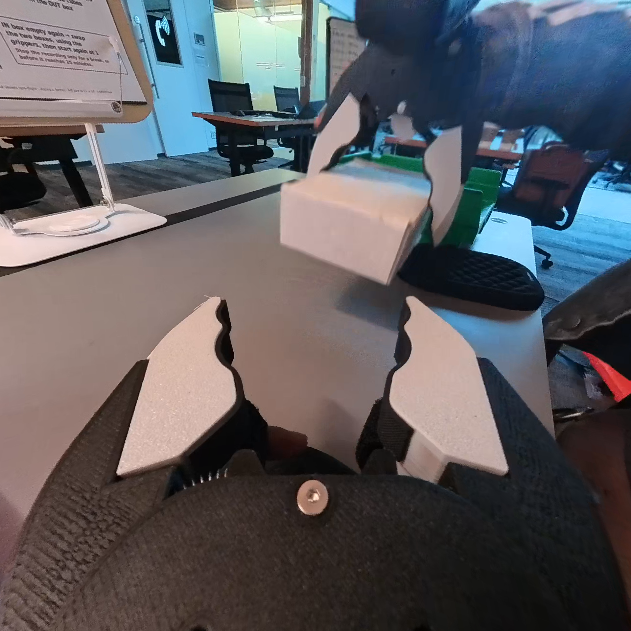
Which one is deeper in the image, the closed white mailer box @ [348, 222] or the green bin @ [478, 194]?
the green bin
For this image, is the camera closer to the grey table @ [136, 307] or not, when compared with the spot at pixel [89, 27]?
yes
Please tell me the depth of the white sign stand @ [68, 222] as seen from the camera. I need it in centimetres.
~41.9 centimetres
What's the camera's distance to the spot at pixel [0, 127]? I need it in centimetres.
~102.8 centimetres
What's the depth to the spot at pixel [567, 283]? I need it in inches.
~73.2 inches
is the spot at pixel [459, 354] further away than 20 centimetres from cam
no
